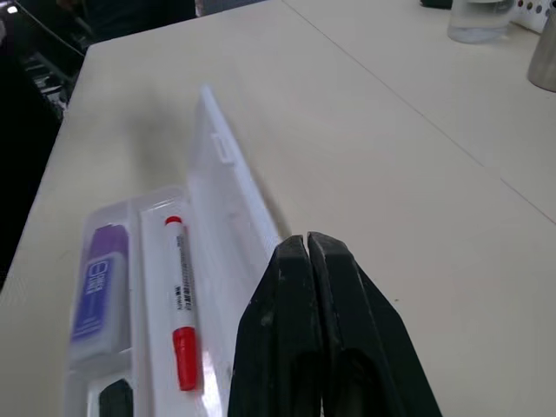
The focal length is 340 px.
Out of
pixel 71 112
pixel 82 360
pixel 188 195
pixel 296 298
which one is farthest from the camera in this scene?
pixel 71 112

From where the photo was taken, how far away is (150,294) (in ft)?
0.749

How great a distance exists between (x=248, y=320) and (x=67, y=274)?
0.242 m

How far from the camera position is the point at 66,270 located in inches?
10.20

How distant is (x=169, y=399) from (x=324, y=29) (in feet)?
1.702

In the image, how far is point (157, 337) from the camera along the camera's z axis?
20.7 centimetres

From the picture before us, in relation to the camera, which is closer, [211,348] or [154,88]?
[211,348]

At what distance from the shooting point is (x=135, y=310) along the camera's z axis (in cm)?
21.6

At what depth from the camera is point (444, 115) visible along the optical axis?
33.6 centimetres

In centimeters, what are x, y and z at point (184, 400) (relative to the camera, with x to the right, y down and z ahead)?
(-4.4, 10.4, 18.1)

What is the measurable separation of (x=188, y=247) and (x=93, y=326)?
0.256 feet

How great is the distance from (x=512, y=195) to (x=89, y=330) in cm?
30.6

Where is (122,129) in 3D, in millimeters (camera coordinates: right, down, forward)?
(-167, -88, 395)

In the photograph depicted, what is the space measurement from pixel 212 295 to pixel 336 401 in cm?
16.7

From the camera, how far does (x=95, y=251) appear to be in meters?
0.247

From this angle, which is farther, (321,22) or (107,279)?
(321,22)

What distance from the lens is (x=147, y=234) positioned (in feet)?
0.872

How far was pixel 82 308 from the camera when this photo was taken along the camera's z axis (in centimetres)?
20.9

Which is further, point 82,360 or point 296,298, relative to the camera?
point 82,360

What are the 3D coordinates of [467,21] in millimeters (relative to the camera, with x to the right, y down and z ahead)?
(240, -222, 403)

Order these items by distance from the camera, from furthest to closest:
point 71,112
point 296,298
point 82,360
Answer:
point 71,112, point 82,360, point 296,298

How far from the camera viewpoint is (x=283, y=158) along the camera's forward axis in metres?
0.319

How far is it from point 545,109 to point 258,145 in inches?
10.86
